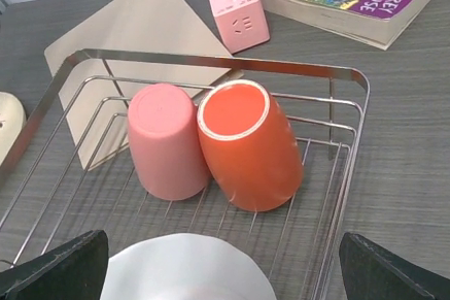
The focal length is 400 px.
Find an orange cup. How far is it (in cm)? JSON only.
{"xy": [249, 146], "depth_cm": 30.4}
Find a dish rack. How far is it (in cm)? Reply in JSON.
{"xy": [15, 222], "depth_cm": 49.7}
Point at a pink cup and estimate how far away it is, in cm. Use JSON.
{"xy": [162, 128], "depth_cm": 32.3}
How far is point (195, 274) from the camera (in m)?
0.230
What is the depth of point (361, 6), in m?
0.458
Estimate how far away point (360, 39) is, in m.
0.473
